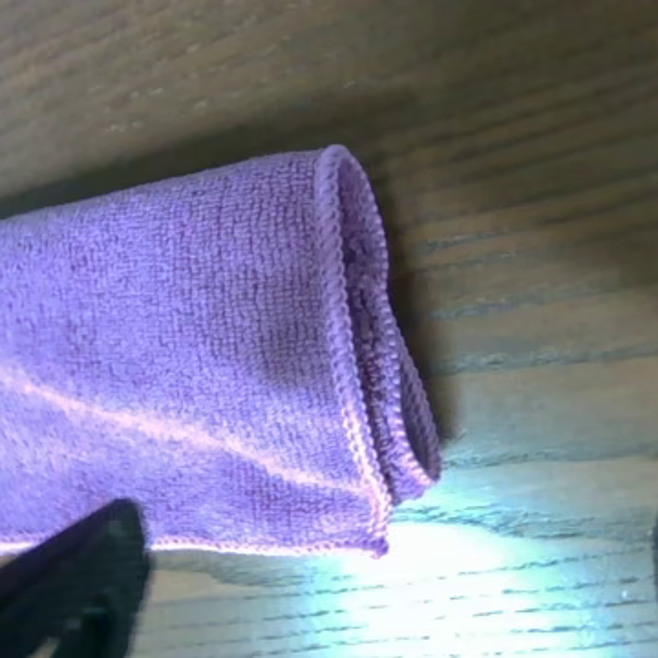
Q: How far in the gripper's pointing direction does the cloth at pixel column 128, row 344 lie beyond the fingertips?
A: 6 centimeters.
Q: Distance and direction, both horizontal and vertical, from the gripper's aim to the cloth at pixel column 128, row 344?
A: 6 centimeters to the left / 1 centimeter up.
